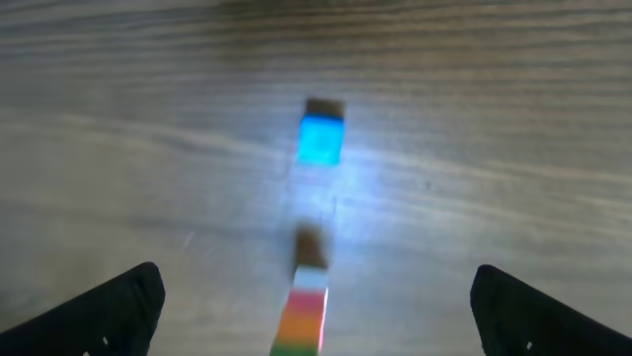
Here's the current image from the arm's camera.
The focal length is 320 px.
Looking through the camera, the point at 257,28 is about 0.212 m away.
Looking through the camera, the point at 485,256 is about 0.252 m away.
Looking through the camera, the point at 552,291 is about 0.259 m away.
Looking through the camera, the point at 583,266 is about 0.251 m away.
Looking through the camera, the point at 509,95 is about 0.216 m away.
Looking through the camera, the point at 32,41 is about 0.224 m away.
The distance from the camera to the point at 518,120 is 0.221 m.
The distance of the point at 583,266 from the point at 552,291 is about 0.030 m.
